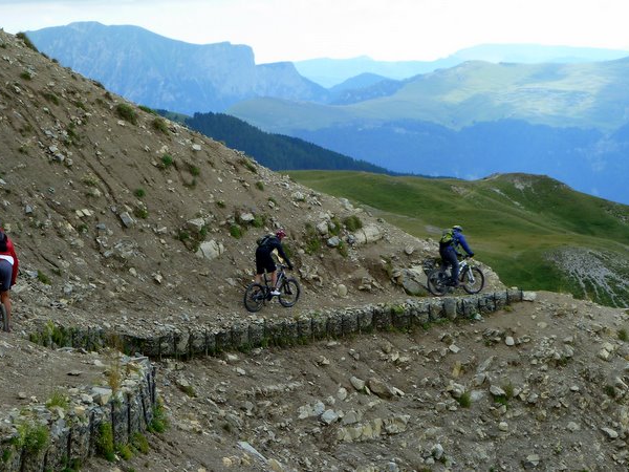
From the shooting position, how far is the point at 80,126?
30.7 m

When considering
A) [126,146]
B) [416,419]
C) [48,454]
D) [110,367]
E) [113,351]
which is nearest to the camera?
[48,454]

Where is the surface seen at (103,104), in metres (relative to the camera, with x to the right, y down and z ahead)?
(-9.50, -5.91, 32.99)

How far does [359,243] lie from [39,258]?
46.7 ft

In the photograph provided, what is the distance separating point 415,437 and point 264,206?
13.0m

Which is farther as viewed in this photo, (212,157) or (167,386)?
(212,157)

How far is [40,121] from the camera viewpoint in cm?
2953

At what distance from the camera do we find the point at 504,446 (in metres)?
25.3

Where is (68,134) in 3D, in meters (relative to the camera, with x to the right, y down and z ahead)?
(-10.04, -4.13, 29.95)

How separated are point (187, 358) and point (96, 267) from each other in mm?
5111

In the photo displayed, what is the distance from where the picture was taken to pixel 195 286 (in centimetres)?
2776

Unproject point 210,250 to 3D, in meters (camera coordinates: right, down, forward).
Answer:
(-4.19, 0.57, 29.49)

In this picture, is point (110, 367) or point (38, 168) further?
point (38, 168)

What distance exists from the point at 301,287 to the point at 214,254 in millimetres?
3784

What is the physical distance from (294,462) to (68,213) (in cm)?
1271

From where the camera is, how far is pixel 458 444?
24.7 m

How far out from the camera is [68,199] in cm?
2749

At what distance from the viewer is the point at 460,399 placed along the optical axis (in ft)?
86.9

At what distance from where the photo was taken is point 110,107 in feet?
109

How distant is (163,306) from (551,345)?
15157 millimetres

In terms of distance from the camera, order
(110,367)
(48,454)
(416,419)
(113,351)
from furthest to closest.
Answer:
1. (416,419)
2. (113,351)
3. (110,367)
4. (48,454)

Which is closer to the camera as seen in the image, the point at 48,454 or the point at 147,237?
the point at 48,454

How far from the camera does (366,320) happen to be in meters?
28.5
